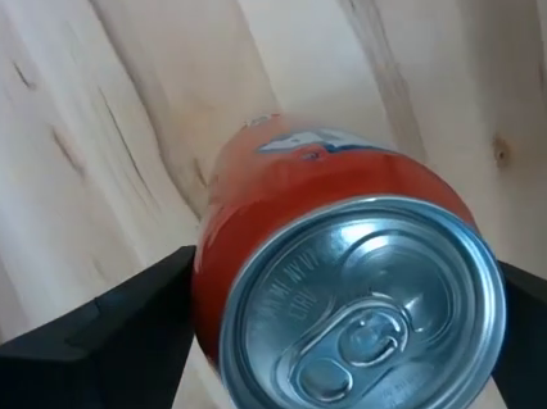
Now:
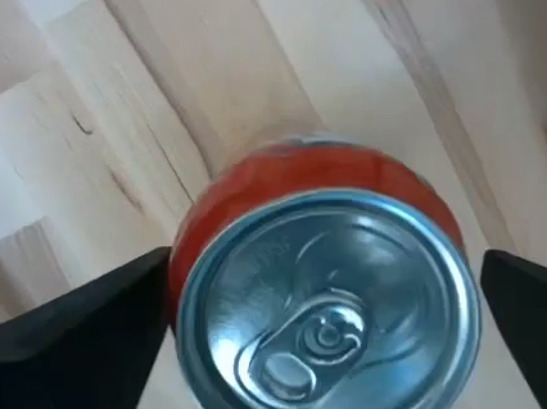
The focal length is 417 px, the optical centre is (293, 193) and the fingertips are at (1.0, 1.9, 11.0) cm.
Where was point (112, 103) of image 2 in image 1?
[62, 60]
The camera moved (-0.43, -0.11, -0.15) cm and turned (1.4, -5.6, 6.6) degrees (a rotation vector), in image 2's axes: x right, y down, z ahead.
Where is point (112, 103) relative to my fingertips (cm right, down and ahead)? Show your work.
Same point in image 1: (62, 60)
Lens distortion: small, but the shift is too small to rely on once the turn is undone
Depth by eye ≈ 18.0 cm
Right of the camera = (x - centre x) × depth / focal length = (112 - 293) × 18.0 / 417 = -7.8 cm
Down from the camera = (y - centre y) × depth / focal length = (103 - 193) × 18.0 / 417 = -3.9 cm
From the fingertips = (right, down, depth) - fingertips = (-7.8, -3.9, 18.0) - (1.0, 1.9, 11.0) = (-8.8, -5.8, 7.0) cm
If I closed now, would that point be between the fingertips? no
